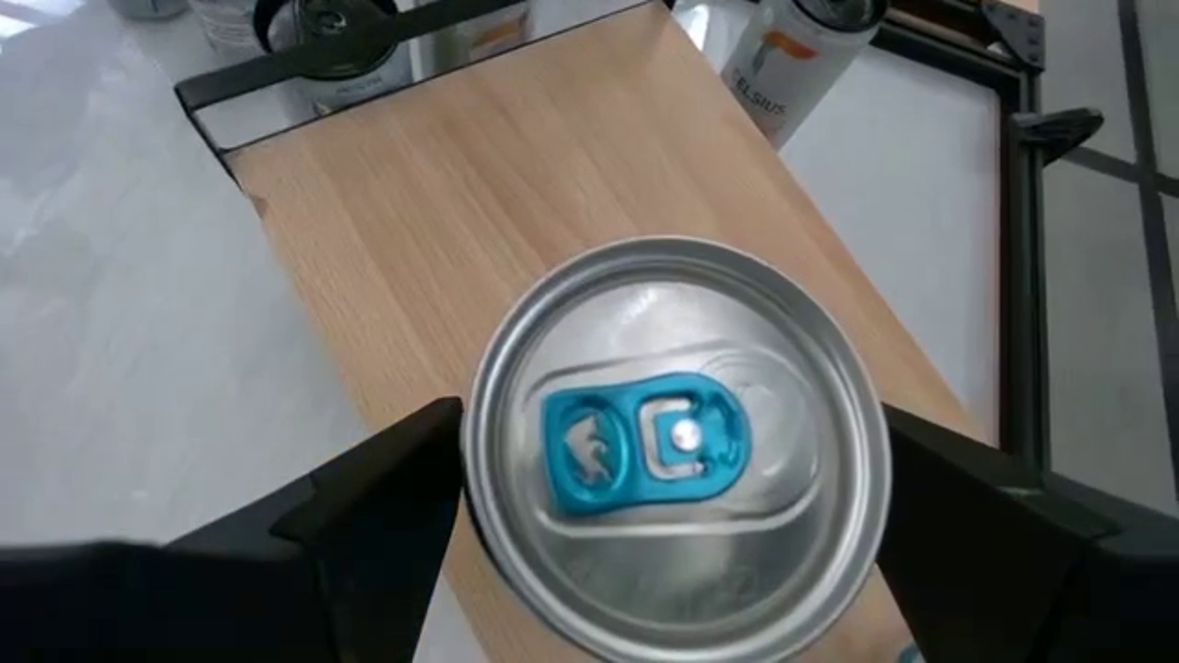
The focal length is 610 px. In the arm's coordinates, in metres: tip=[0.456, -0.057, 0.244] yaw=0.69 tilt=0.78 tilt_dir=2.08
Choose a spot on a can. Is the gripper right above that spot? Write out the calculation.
Can: at (677, 433)
Where the gripper would land: (648, 431)
Offset right in the picture ≈ -0.002 m
Offset up in the picture ≈ -0.005 m
Picture right, in the arm's axes = (cos(yaw), sin(yaw)) = (cos(0.69), sin(0.69)) = (0.771, 0.637)
Picture up, in the arm's axes = (-sin(yaw), cos(yaw)) = (-0.637, 0.771)
Move = offset right * picture right + offset up * picture up = -0.002 * (0.771, 0.637) + (-0.005) * (-0.637, 0.771) = (0.002, -0.005) m
Goal = tip + move = (0.456, -0.057) + (0.002, -0.005) = (0.458, -0.062) m
Length of the move = sqrt(0.002^2 + (-0.005)^2) = 0.005 m
Lined up (within 0.02 m)? 0.005 < 0.02, so yes
